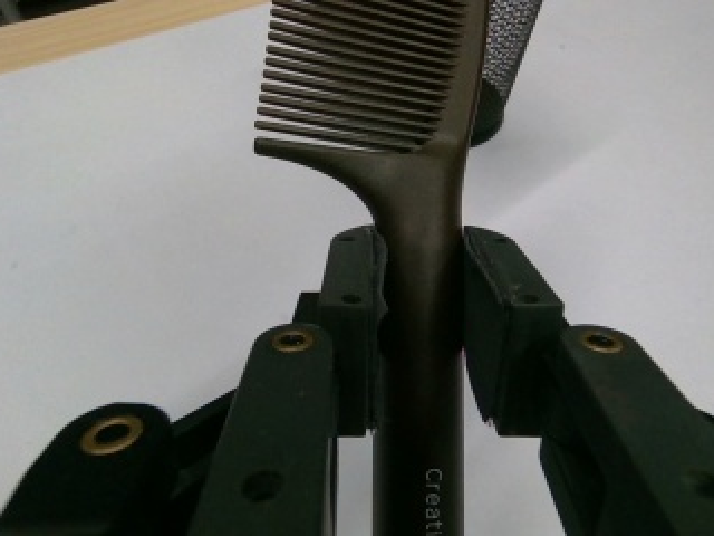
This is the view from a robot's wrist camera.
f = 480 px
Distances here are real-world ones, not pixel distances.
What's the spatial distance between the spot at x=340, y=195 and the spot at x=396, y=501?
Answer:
16.4 cm
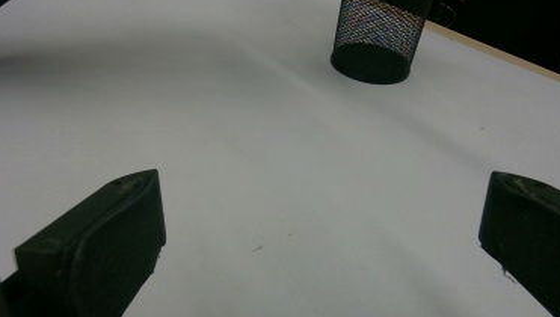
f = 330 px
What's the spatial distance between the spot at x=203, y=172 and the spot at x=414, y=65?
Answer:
26.5 cm
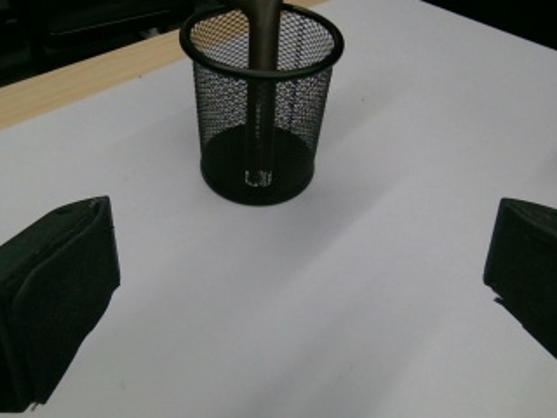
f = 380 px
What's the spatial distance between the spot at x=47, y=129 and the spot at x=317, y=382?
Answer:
26.8 cm
